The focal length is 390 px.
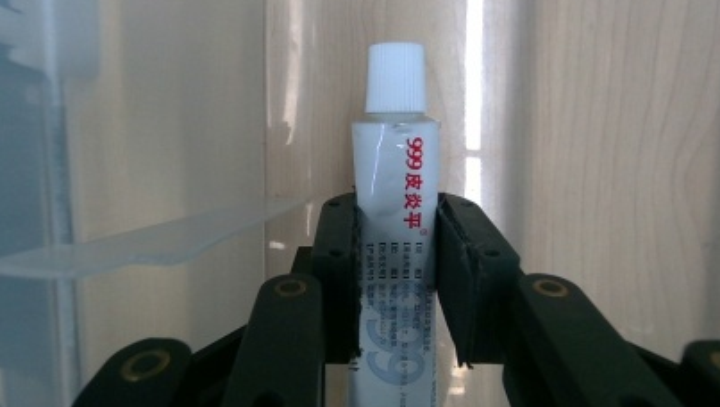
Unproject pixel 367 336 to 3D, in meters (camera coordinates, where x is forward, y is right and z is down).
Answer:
(0.094, 0.002, 0.032)

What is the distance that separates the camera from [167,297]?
154mm

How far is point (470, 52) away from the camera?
0.138m

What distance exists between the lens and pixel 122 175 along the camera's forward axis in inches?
5.90

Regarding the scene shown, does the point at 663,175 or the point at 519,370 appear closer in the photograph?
the point at 519,370

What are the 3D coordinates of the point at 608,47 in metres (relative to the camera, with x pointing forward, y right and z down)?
(0.135, 0.088, -0.055)

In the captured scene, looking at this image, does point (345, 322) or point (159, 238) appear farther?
point (159, 238)

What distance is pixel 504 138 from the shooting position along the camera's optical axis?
5.51 inches

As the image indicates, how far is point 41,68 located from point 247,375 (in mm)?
161

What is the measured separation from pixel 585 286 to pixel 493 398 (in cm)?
5.6

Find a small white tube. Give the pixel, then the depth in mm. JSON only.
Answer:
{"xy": [395, 179], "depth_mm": 92}

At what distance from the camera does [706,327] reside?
143 millimetres

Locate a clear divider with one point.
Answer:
(156, 243)

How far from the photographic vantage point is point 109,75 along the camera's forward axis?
0.146 m

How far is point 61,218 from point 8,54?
0.065 metres

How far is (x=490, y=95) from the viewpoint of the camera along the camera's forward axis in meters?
0.139

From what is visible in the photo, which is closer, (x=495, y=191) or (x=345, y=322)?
(x=345, y=322)

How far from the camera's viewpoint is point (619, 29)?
13.4cm

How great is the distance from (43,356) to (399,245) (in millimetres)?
163
